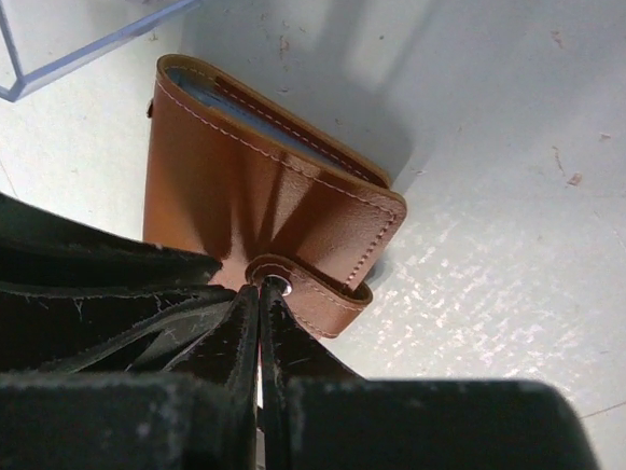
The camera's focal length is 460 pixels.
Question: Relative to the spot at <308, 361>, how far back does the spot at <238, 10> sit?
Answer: About 3.1 cm

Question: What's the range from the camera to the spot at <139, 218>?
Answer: About 19.2 cm

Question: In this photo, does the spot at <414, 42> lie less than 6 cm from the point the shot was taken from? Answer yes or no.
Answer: No

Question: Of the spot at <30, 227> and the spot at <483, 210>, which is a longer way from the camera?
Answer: The spot at <483, 210>

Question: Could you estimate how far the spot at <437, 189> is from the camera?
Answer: About 12.5 cm

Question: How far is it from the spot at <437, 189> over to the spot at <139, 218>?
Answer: About 12.6 cm

